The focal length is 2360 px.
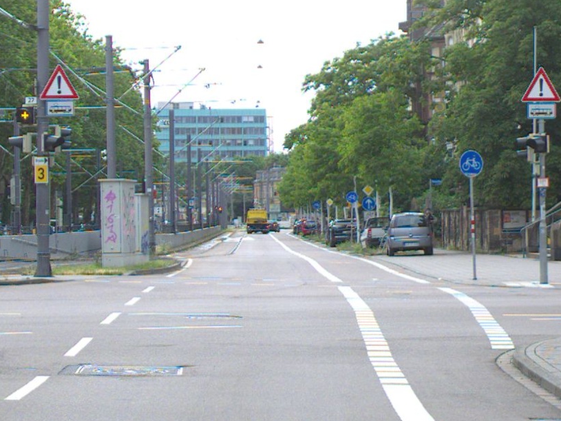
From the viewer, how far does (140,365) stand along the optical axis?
76.5ft

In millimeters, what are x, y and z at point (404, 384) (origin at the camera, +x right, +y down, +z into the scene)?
(1119, 1563, 21335)

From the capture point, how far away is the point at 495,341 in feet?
89.7

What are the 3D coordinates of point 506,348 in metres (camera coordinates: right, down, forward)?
(2.51, 1.52, 26.14)

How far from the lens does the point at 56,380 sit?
21.3 m

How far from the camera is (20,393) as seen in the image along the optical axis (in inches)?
762

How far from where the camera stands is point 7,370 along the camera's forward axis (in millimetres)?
22087

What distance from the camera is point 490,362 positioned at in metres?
24.3

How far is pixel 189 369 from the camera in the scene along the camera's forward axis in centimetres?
2275

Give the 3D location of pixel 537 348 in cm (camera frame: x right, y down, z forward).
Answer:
(283, 151, 2597)

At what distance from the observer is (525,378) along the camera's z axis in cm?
2226

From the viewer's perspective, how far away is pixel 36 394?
1944cm
